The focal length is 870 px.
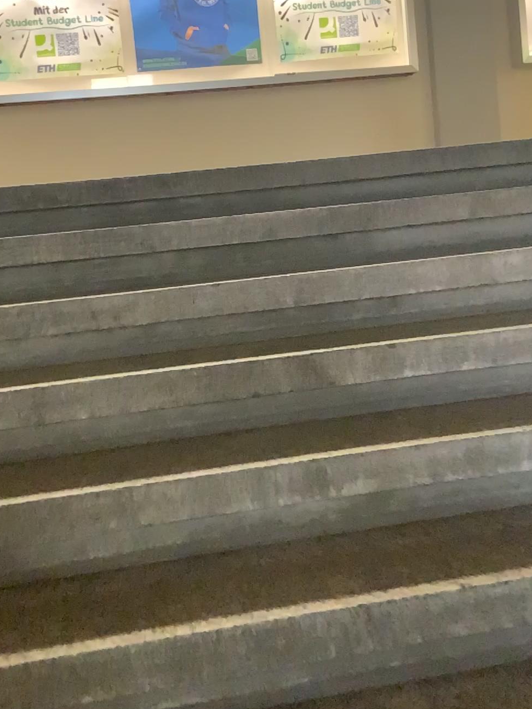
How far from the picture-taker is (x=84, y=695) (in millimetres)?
1386

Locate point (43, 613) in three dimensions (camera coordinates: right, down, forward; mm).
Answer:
(-374, 434, 1478)

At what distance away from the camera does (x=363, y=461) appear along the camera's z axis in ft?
5.67

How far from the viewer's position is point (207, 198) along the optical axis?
8.84 feet

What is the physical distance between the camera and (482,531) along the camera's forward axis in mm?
1682

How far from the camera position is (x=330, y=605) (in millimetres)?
1435

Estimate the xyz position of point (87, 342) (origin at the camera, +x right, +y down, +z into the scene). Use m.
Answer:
(-0.44, -0.03, 2.13)

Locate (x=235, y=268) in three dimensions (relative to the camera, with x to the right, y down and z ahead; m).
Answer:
(-0.08, -0.24, 2.40)

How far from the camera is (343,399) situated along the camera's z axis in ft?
6.58

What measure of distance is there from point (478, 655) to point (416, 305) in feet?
3.25

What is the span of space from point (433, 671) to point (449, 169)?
5.67 feet

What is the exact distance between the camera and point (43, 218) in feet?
8.56

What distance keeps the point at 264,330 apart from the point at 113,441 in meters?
0.51

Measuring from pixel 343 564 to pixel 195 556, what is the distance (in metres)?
0.29

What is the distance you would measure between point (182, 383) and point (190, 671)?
0.69 m

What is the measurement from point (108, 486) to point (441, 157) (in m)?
1.71

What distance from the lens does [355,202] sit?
8.69 ft

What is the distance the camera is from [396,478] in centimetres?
174
